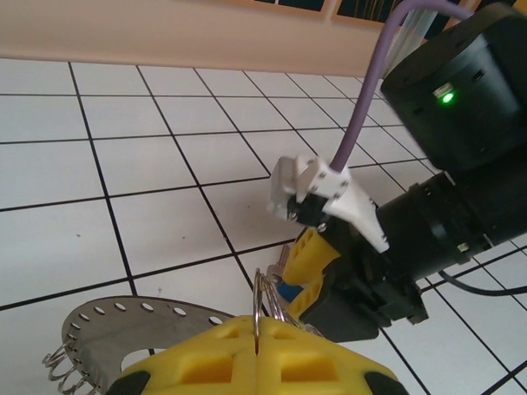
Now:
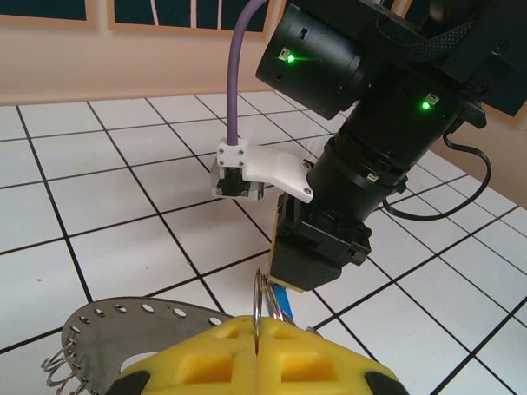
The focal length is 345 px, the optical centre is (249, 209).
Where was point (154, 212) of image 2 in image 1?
[194, 183]
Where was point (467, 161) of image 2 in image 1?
hidden
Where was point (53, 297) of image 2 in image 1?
[90, 254]
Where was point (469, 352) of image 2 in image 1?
[508, 372]
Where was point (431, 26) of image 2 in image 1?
out of view
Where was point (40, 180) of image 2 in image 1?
[86, 137]
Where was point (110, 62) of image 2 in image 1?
[163, 27]
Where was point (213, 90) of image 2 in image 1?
[262, 68]
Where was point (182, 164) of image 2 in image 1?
[225, 138]
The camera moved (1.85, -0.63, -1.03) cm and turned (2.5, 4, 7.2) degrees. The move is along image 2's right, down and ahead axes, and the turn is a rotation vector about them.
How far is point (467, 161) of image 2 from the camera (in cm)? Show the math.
Match in image 1: hidden, so can't triangulate
Estimated depth ≈ 71.5 cm
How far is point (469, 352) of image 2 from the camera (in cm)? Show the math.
Match in image 1: (508, 372)
Lens distortion: small
Without the rotation = (508, 372) rotated by (-2.5, -4, -7.2) degrees = (495, 350)
Shift in x = 495 - 469 = 26 px
Pixels from centre = 495 - 249 = 246 px
Depth = (focal length · move right - pixels from centre · move ahead) / shift = (345 · 1.85 - 246 · (-1.03)) / 26 = (638.25 - (-253.38)) / 26 = 891.63 / 26 = 34.3 cm
